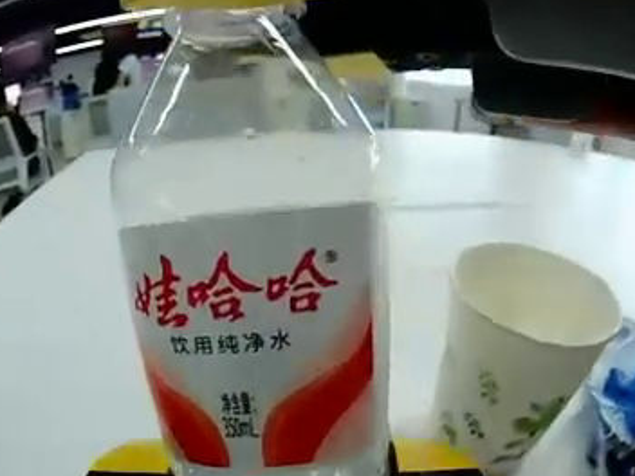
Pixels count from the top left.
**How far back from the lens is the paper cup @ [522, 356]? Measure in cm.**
9.6

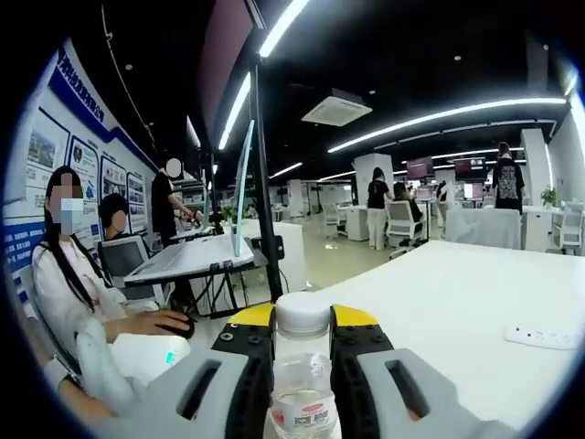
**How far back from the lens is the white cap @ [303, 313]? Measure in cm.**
10.2

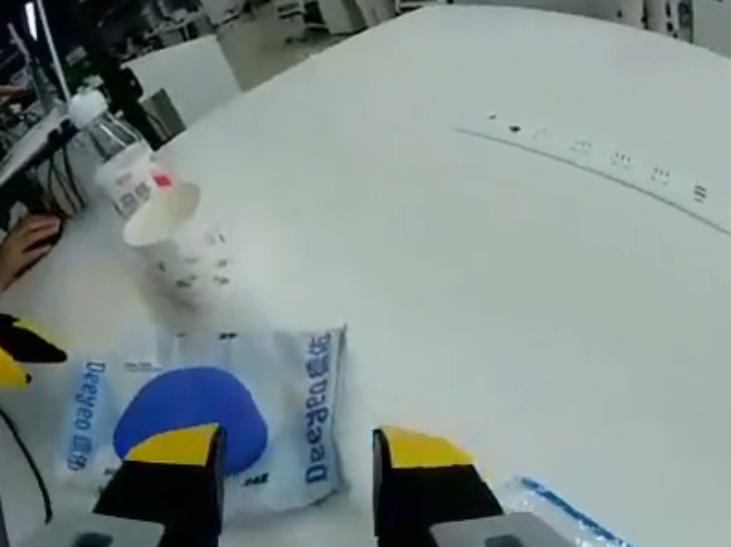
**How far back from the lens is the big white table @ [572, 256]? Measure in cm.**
23.6

